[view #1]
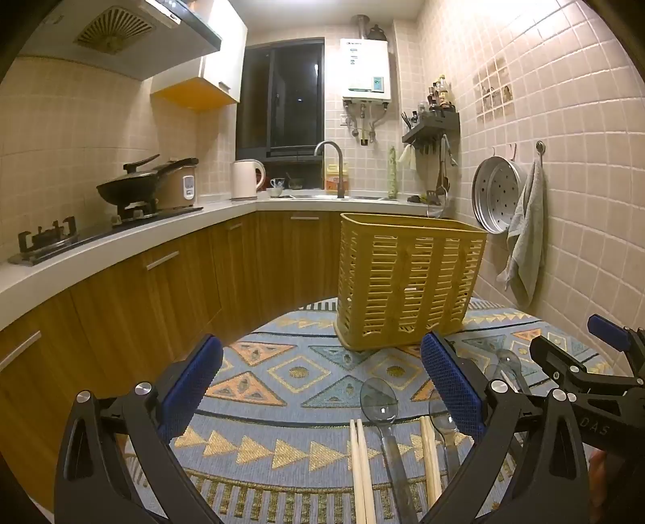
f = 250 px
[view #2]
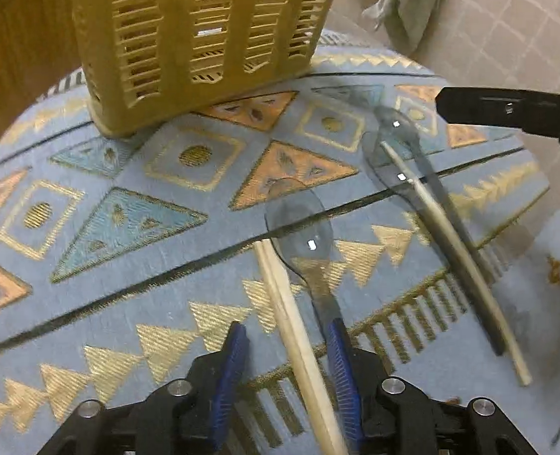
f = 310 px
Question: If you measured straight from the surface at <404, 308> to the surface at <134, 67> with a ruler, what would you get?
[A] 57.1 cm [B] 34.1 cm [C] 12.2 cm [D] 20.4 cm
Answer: D

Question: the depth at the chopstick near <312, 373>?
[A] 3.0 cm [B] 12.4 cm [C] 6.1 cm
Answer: B

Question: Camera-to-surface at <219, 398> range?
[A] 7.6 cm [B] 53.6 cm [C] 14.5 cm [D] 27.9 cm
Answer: A

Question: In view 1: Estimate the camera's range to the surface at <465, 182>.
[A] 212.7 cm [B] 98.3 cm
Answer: B

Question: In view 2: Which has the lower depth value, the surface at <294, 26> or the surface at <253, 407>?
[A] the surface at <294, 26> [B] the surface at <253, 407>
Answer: B

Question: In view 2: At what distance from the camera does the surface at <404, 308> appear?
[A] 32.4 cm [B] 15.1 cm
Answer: B

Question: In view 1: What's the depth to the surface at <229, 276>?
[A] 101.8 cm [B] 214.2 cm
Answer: A

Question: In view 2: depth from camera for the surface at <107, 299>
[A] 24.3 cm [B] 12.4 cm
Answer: B

